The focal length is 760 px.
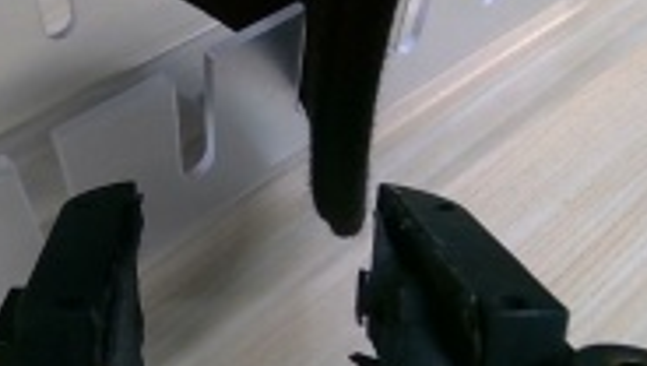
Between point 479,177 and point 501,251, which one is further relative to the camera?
point 479,177

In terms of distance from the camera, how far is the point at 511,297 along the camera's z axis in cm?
8.3

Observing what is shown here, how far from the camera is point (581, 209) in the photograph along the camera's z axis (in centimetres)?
24.6

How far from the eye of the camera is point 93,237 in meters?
0.088

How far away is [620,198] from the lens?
0.250 m

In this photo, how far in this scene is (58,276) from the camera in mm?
79

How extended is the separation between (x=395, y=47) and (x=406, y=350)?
0.153m

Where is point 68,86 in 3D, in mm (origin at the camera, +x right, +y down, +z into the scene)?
(-79, -30, 228)

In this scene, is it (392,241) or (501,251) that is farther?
(392,241)

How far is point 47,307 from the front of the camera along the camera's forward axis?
0.073 meters

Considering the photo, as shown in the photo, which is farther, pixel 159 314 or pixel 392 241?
pixel 159 314

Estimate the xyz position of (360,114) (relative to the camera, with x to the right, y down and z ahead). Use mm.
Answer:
(4, -8, 97)

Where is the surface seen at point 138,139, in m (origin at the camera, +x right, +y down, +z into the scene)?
(-0.041, -0.010, 0.164)

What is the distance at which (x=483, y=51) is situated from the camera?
28.0 cm

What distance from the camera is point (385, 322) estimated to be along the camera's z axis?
0.105 metres

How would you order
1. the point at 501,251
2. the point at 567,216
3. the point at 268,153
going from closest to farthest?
the point at 501,251 < the point at 268,153 < the point at 567,216

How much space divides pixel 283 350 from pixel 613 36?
17.9cm

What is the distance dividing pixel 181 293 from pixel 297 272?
3.3cm

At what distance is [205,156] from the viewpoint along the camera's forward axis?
0.190m

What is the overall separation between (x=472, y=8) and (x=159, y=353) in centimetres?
14.5

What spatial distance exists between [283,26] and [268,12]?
0.028 metres

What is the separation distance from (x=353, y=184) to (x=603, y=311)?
138mm

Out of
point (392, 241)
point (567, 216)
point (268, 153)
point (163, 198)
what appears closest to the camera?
point (392, 241)
